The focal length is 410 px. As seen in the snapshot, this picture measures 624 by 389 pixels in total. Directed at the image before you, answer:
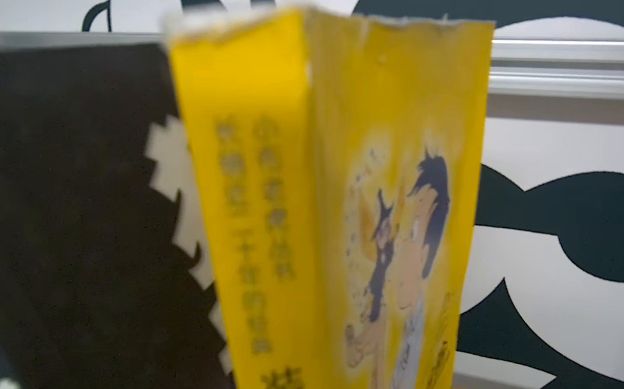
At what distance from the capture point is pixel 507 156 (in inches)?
11.77

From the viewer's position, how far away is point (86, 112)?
90 millimetres

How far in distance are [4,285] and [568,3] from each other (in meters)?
0.309

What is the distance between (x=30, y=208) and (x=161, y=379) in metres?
0.047

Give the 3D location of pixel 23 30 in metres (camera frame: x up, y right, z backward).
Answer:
(0.135, -0.257, -0.391)

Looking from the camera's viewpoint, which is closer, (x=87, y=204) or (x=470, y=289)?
(x=87, y=204)

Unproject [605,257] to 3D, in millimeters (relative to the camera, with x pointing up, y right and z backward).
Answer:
(-46, 223, -297)

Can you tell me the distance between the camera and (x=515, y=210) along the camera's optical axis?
308 millimetres

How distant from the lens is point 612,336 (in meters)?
0.310

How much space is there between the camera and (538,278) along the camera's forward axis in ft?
1.039

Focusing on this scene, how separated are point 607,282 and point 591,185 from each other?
0.077 metres

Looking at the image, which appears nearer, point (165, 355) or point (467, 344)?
point (165, 355)

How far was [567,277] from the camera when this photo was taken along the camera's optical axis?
0.310 metres

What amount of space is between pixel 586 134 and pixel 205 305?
0.925 ft

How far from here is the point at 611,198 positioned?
11.21 inches

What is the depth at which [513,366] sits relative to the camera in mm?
343

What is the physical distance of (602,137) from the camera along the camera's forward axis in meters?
0.276

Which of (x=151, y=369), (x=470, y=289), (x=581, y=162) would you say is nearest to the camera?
(x=151, y=369)

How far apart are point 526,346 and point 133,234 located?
35.1 centimetres

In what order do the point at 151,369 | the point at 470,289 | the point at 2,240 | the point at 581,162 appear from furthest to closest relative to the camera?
the point at 470,289, the point at 581,162, the point at 151,369, the point at 2,240

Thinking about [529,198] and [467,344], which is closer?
[529,198]

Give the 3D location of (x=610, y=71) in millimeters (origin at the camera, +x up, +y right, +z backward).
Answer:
(66, 176, -241)
